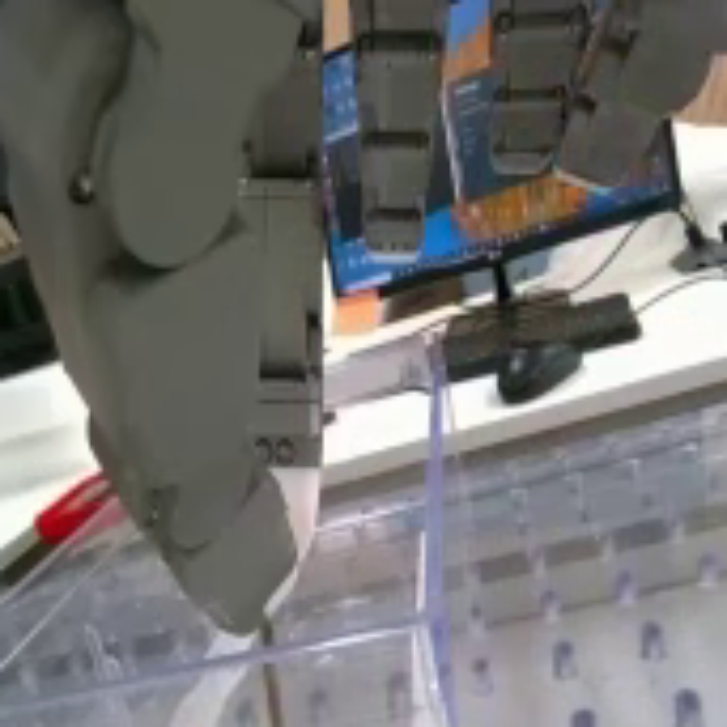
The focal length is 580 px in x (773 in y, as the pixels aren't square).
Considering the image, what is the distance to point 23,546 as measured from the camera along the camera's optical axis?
71.3 centimetres

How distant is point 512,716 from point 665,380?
18.37 inches

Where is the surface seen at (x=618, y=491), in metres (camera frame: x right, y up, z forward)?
(0.106, -0.040, 0.241)

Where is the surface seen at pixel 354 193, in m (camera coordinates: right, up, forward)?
(-0.014, 0.212, 0.974)

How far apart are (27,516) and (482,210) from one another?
73.1 centimetres

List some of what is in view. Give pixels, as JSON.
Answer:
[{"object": "clear container", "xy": [435, 554]}]

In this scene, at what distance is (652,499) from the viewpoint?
8.93 inches

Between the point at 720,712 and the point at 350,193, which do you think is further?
the point at 350,193

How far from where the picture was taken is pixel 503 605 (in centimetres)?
19.5

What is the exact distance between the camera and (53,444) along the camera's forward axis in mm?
921

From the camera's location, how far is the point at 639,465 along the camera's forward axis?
0.831 feet

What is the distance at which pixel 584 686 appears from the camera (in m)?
0.153

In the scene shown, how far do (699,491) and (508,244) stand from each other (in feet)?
2.320

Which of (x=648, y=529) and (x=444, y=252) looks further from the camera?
(x=444, y=252)

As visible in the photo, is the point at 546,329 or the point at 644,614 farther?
the point at 546,329

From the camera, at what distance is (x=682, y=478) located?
233 mm

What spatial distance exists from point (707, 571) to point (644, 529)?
1.26 inches

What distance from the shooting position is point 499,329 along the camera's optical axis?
2.715 ft
